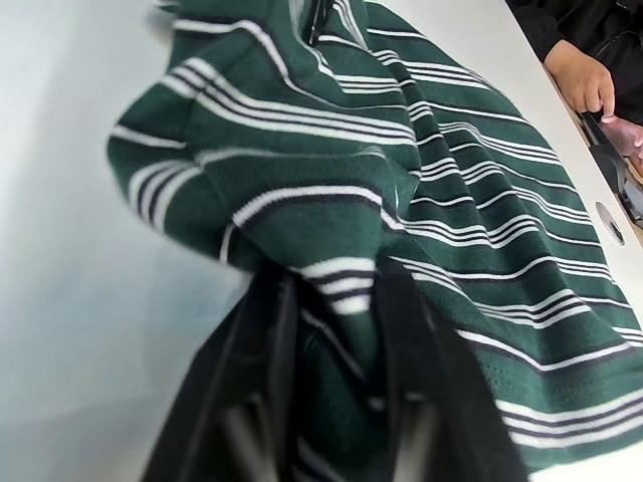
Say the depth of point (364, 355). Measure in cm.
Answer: approx. 6.9 centimetres
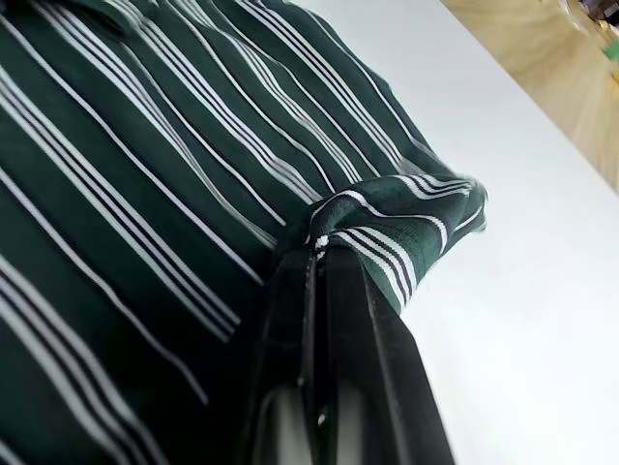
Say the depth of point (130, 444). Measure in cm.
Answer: approx. 10.0 centimetres
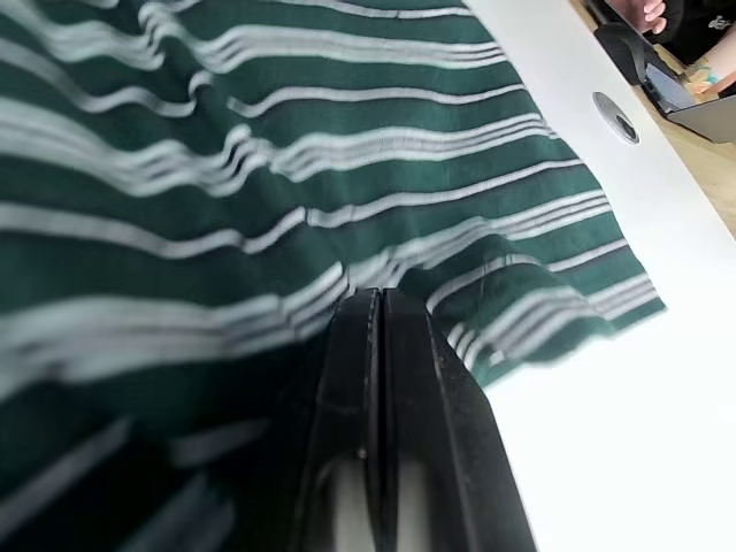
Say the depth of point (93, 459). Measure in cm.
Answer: approx. 8.2 centimetres
